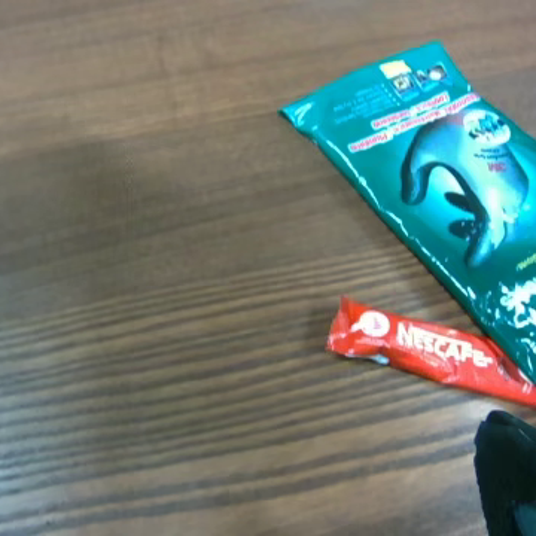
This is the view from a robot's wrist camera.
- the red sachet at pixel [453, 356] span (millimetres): 101
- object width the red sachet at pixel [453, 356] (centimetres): 2.8
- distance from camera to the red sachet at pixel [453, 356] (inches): 9.6
